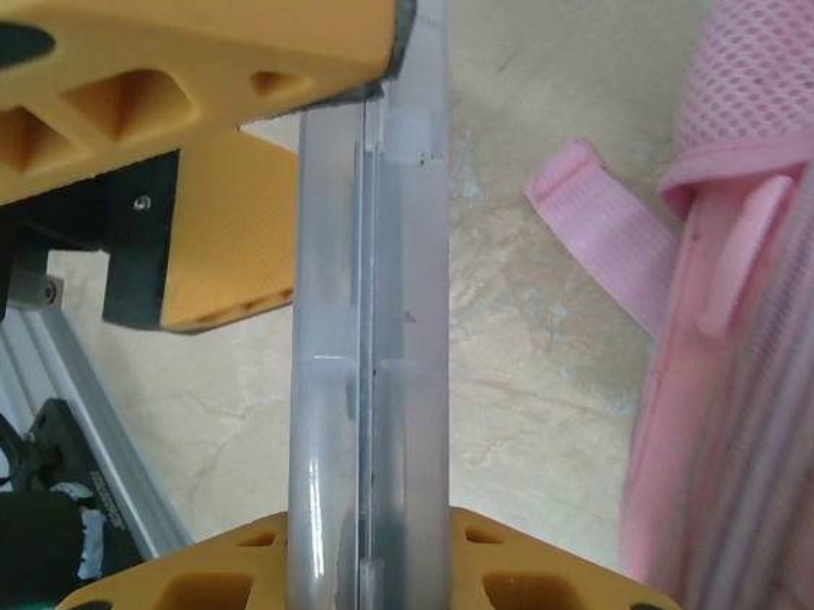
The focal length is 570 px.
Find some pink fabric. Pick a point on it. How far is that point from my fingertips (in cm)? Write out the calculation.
Where the fingertips would meet: pixel (370, 537), depth: about 9.4 cm
Pink fabric: pixel (606, 227), depth: about 18.6 cm
Ahead = object depth - fingertip depth = 18.6 - 9.4 = 9.2 cm
Right of the fingertips: about 7.8 cm
Down from the fingertips: about -6.8 cm
Distance = sqrt(ahead^2 + right^2 + down^2) = sqrt(9.2^2 + 7.8^2 + (-6.8)^2) = 13.8 cm
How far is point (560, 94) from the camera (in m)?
0.21
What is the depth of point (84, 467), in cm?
33.7
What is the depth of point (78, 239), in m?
0.14
